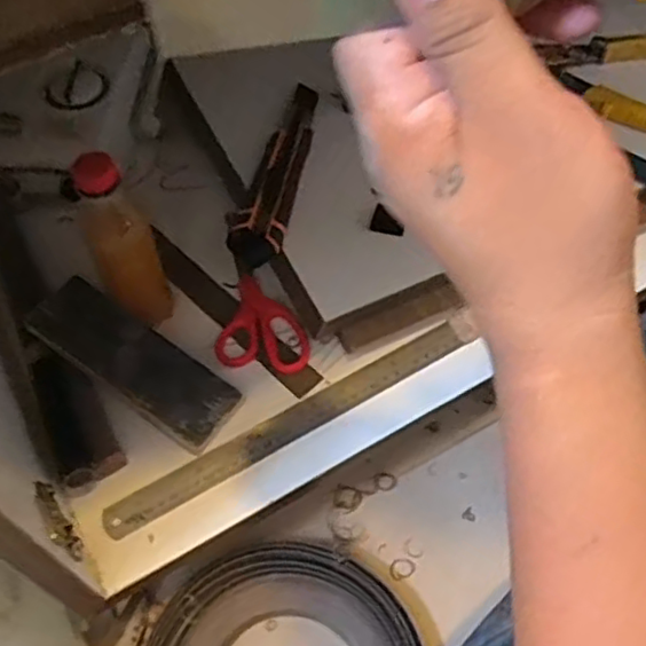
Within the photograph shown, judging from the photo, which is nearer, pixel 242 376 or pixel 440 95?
pixel 440 95

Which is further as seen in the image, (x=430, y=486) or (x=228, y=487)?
(x=430, y=486)

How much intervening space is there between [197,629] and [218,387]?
0.682 feet

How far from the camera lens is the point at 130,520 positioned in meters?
0.542

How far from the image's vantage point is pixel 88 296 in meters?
0.597

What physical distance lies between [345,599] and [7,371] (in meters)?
0.334

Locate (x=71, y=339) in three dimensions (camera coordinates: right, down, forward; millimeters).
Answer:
(-200, 13, 575)

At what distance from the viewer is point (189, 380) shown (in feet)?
1.888

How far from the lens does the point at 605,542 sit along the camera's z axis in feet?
0.718

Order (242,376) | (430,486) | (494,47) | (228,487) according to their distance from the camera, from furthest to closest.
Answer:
(430,486), (242,376), (228,487), (494,47)

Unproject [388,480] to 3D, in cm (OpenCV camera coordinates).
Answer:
(6.3, 15.2, 69.9)

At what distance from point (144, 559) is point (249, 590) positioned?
132mm

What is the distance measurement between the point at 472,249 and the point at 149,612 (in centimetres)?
54.5

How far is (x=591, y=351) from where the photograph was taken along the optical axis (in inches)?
8.28

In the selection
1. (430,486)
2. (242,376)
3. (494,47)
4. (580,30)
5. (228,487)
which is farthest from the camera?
(430,486)

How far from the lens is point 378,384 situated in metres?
0.587

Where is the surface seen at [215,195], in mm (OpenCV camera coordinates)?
(-107, -127, 722)

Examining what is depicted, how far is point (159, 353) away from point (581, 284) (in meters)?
0.431

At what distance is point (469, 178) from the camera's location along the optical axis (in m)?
0.197

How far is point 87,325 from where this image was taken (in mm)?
580

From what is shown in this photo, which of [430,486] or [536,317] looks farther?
[430,486]

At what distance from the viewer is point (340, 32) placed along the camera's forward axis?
0.211m

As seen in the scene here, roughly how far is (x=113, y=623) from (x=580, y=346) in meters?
0.561
